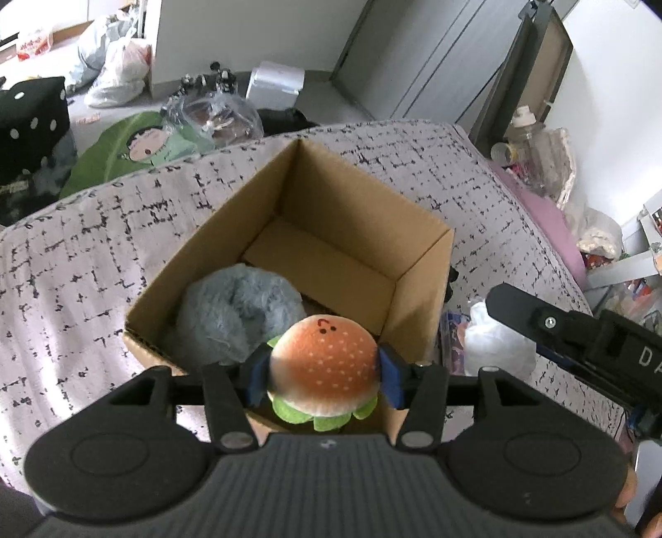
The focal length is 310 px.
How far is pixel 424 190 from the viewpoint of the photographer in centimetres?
40.5

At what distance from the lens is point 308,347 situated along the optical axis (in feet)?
0.374

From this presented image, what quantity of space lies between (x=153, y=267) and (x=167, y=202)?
70 mm

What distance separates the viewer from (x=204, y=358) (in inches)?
6.26

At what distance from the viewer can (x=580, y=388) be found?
0.342m

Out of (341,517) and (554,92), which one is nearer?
(341,517)

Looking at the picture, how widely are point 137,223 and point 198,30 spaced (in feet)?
3.463

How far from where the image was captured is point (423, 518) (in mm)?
37

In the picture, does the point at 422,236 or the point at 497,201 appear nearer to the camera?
the point at 422,236

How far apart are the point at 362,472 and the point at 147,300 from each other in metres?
0.135

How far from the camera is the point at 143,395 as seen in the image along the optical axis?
75 mm

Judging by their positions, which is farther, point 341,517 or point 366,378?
point 366,378

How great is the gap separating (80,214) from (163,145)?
30.64 inches

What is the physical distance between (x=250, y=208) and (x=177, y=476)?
0.201m

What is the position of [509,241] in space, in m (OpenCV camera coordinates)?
(0.287, -0.055, 0.423)

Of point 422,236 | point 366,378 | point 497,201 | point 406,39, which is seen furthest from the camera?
point 406,39

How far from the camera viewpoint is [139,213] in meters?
0.244

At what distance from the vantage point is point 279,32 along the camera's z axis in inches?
38.69

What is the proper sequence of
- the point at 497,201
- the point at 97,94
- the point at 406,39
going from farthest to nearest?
the point at 406,39 > the point at 97,94 > the point at 497,201

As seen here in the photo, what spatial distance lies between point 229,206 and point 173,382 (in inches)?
5.04

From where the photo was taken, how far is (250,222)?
24.1cm

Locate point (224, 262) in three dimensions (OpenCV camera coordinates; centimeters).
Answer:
(-7.9, -1.1, 22.9)

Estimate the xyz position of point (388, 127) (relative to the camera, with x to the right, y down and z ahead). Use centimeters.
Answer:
(9.9, -23.7, 44.6)
